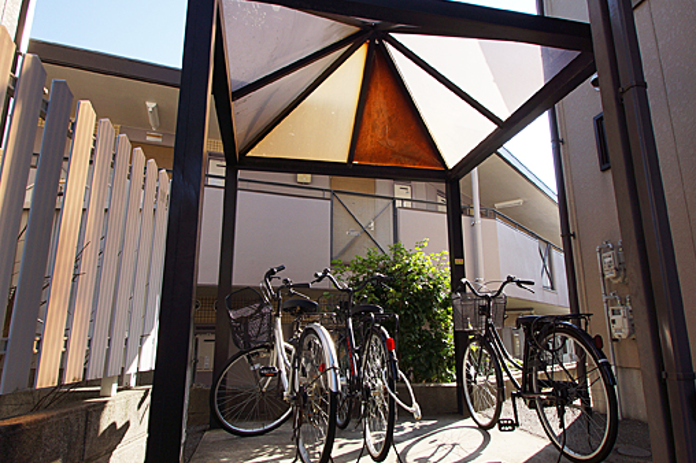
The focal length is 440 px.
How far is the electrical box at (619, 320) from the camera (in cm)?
376.4
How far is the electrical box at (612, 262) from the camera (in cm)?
387.3
